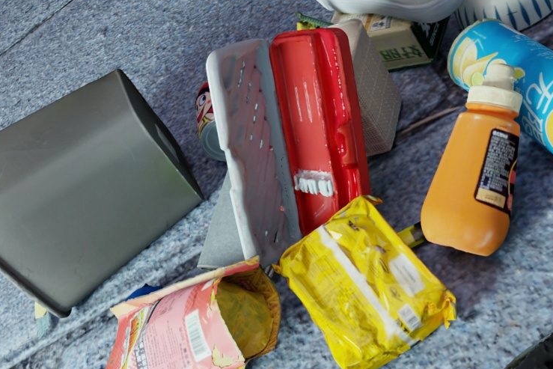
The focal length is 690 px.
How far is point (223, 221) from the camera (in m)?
0.688
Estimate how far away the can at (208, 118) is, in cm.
82.9
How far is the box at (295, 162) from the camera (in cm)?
59.1
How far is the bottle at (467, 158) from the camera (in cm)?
53.8
